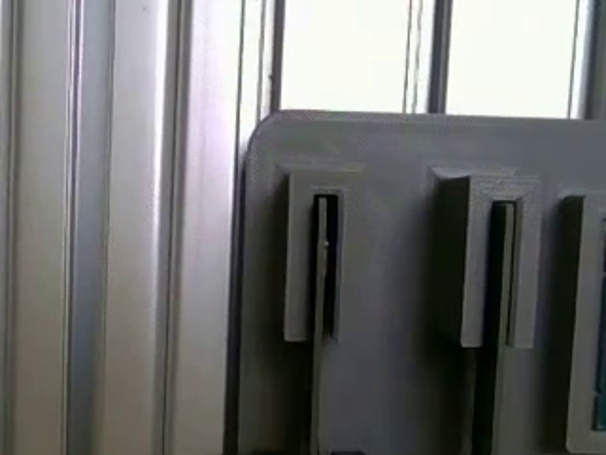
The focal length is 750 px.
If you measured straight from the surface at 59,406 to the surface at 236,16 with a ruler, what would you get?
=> 10.4cm
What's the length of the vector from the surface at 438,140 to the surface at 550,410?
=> 6.9cm
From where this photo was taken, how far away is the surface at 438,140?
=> 17.7cm
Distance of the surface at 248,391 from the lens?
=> 17.7cm
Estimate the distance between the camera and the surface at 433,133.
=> 17.7cm
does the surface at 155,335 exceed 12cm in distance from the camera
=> yes
